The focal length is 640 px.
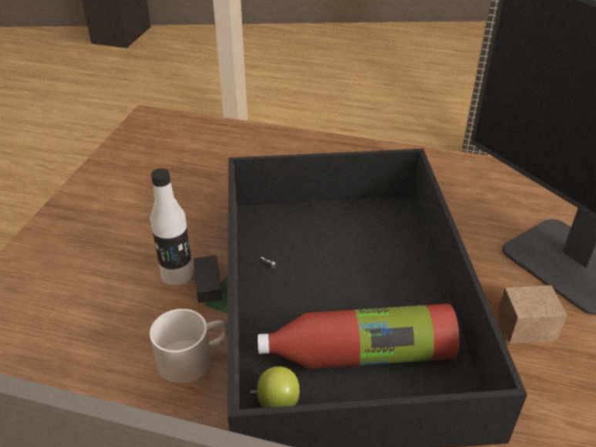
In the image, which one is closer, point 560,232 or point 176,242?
point 176,242

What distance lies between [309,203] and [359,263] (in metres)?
0.208

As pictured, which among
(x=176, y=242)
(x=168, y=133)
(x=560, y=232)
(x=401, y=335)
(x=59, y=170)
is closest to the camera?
(x=401, y=335)

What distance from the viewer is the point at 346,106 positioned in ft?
9.599

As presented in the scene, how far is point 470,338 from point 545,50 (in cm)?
50.4

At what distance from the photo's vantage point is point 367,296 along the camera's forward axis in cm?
115.3

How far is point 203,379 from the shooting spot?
1.018 m

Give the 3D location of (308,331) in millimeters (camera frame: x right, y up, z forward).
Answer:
(16, -167, 980)

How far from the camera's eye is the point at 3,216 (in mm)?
2319

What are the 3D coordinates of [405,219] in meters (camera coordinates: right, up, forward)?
(0.223, 0.008, 1.319)

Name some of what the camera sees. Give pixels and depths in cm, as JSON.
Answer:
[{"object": "box", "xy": [207, 279], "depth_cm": 114.9}, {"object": "bottle", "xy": [170, 232], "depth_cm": 109.8}]

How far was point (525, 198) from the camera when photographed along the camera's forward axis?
1378 millimetres

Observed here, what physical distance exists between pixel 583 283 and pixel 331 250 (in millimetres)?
468

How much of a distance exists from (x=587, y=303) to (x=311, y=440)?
574 millimetres

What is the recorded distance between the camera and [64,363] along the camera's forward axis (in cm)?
104.3

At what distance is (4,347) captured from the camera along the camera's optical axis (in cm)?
106.9

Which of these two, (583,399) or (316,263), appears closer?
(583,399)

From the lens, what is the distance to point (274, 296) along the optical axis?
1153 millimetres
